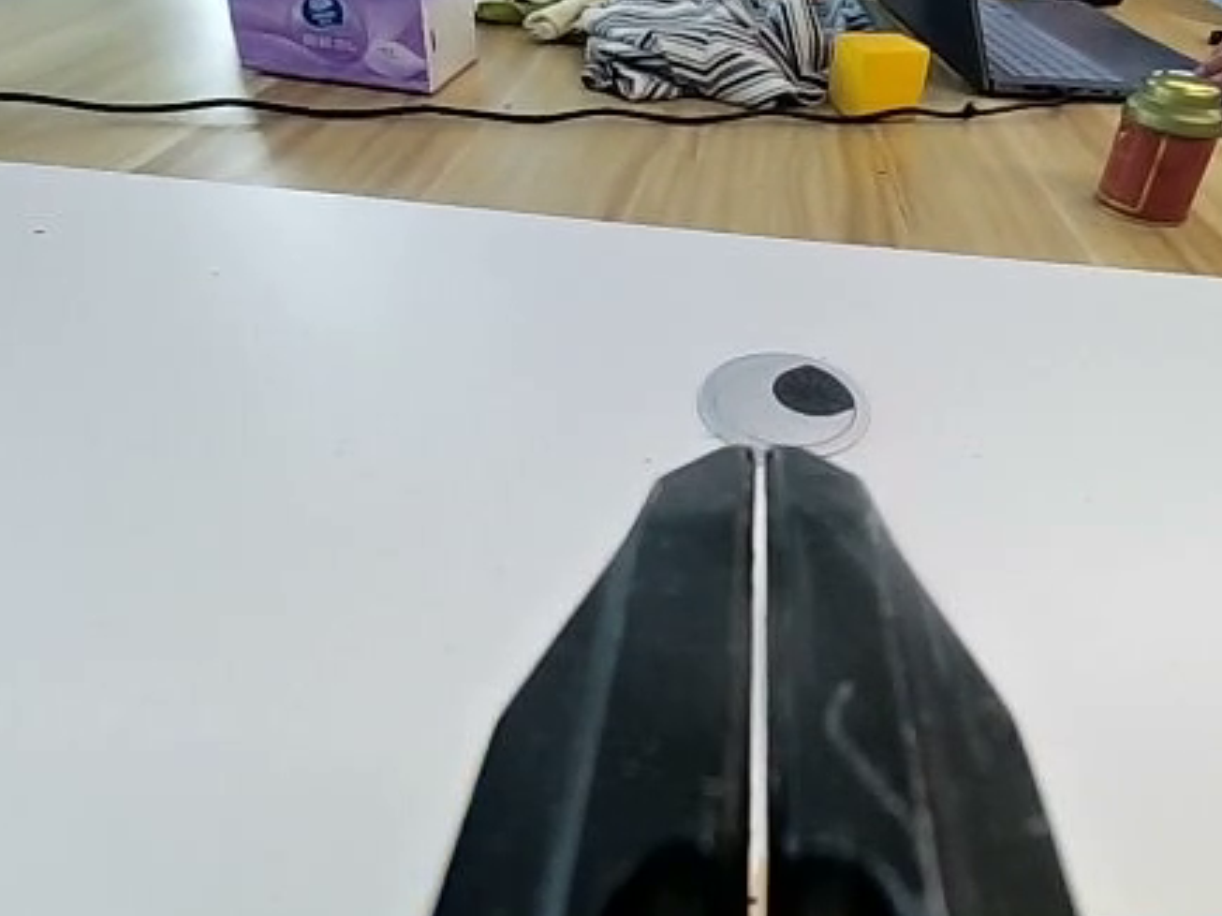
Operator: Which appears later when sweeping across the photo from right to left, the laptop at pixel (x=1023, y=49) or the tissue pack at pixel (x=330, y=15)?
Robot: the tissue pack
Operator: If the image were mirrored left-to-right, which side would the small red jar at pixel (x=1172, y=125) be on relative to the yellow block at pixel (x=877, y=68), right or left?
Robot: left
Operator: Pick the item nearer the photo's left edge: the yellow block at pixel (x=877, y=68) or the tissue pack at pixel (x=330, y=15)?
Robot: the tissue pack
